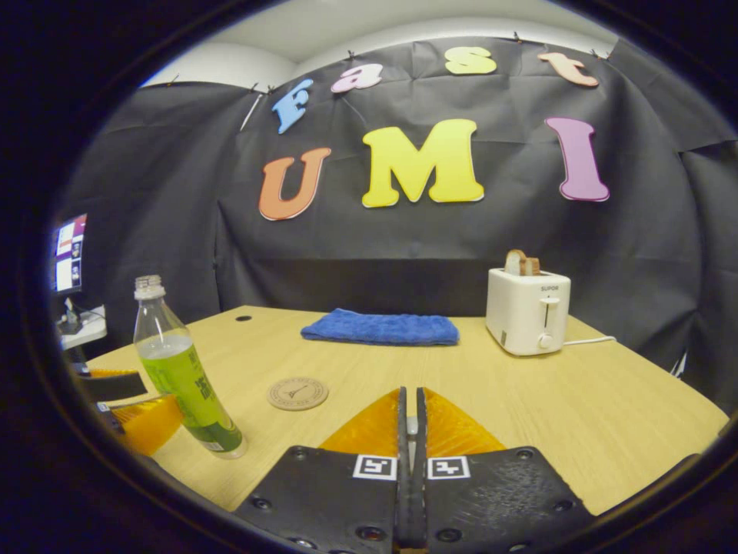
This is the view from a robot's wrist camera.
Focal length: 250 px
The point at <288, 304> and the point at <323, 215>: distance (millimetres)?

369 millimeters

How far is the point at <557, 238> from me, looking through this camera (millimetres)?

489 millimeters

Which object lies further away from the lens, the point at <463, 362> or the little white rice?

not visible

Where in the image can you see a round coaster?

<297, 393>

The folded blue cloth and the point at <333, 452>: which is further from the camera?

the folded blue cloth

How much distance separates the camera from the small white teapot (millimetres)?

no small white teapot visible

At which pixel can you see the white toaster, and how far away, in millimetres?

<527, 308>, 353 millimeters

